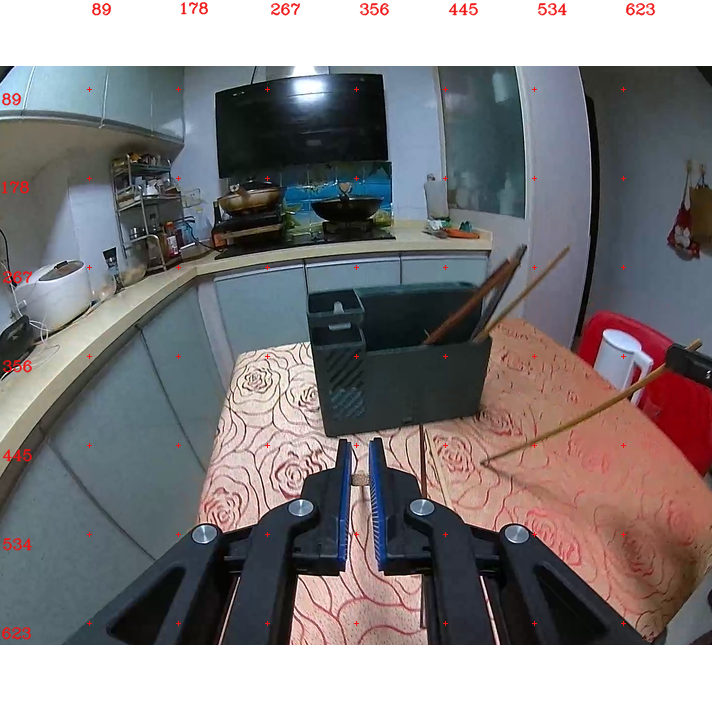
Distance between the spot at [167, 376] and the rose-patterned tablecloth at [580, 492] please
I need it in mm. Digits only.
1007
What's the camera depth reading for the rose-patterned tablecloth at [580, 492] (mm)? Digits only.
250
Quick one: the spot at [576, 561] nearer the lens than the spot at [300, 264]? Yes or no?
Yes
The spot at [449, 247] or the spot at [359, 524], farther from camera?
spot at [449, 247]
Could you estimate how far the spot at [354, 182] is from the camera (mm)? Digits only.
1447
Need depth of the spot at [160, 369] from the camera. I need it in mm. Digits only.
769
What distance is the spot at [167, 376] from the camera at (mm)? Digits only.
811
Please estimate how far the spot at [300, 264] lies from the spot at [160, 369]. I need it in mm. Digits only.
624
